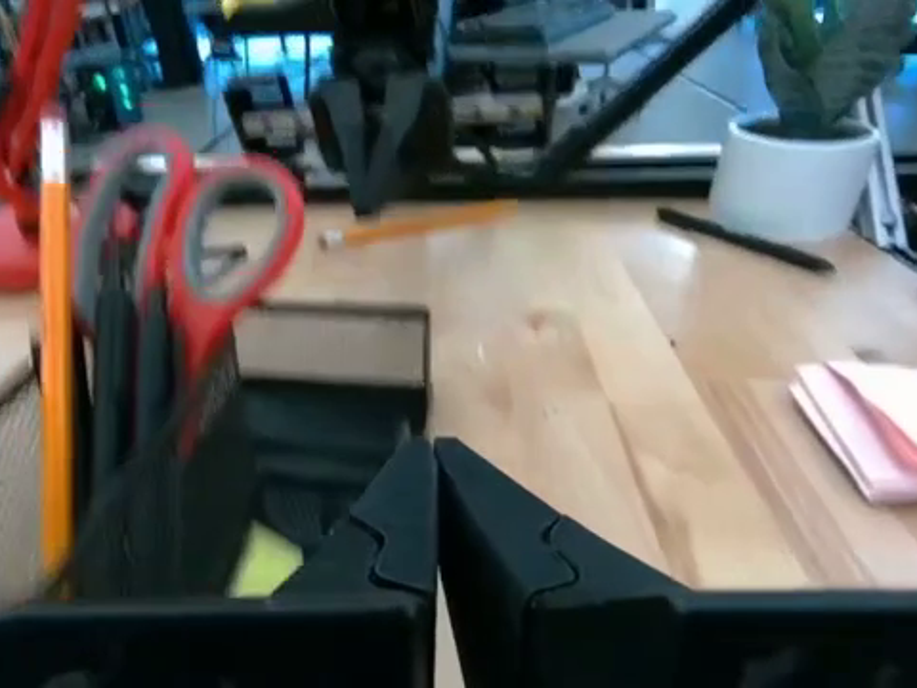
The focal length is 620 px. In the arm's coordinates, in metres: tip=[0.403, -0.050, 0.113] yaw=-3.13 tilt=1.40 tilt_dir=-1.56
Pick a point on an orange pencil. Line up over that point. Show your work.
Orange pencil: at (54, 325)
Where the gripper would land: below the image
Error right in the image ≈ -0.097 m
Error up in the image ≈ 0.064 m
Image right, in the arm's axes = (cos(yaw), sin(yaw)) = (cos(-3.13), sin(-3.13)) = (-1.000, -0.012)
Image up, in the arm's axes = (-sin(yaw), cos(yaw)) = (0.012, -1.000)
Move = error right × image right + error up × image up = -0.097 × (-1.000, -0.012) + 0.064 × (0.012, -1.000) = (0.098, -0.063) m
New position = tip + move = (0.403, -0.050) + (0.098, -0.063) = (0.501, -0.113) m
Distance to move = √(0.098² + (-0.063)²) = 0.117 m
Lined up to begin with (within 0.02 m)? 0.117 ≥ 0.02, so no
